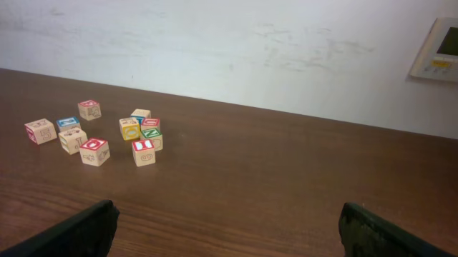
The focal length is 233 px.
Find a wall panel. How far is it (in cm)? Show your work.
Pixel: (436, 49)
Opposite edges: (433, 79), (437, 18)
Size in pixels = √((437 - 433)² + (79 - 18)²) = 61 px
True size ≈ 13.3 cm
Depth = focal length · true size / size in pixels = 233 · 13.3 / 61 = 50.8 cm
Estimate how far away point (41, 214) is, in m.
0.28
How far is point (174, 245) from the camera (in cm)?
26.0
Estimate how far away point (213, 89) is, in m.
0.62
